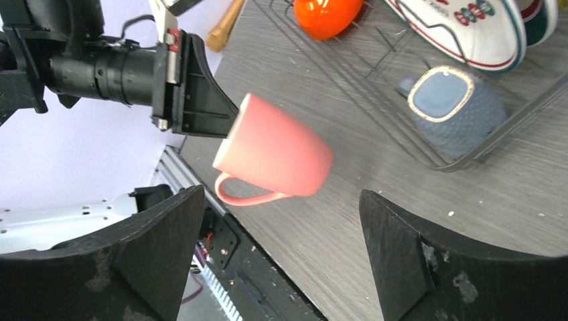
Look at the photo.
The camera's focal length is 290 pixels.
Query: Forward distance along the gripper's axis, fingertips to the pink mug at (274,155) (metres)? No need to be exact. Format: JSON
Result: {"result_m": 0.09}
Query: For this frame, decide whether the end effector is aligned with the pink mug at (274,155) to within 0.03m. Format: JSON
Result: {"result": false}
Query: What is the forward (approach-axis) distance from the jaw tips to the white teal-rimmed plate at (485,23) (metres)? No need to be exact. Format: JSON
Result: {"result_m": 0.16}
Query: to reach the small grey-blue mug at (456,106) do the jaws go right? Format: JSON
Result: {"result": true}
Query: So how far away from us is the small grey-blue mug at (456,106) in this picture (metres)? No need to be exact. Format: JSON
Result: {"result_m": 0.21}
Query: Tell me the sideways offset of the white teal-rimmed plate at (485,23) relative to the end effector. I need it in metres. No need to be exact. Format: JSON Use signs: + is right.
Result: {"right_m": 0.17}
